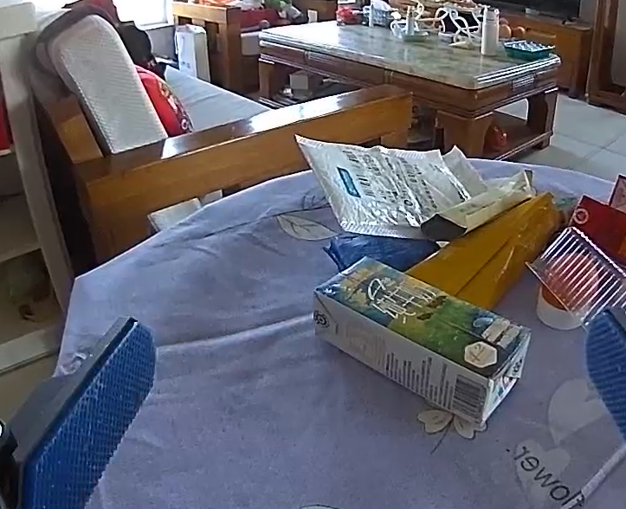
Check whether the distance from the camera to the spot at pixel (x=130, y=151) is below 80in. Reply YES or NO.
YES.

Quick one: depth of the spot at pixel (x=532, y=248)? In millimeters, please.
Maybe 364mm.

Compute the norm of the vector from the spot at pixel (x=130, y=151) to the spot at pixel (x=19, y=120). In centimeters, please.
About 26.3cm apart.

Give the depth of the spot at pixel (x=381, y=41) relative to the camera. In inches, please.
96.3in.

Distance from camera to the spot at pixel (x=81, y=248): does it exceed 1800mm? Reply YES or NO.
NO.

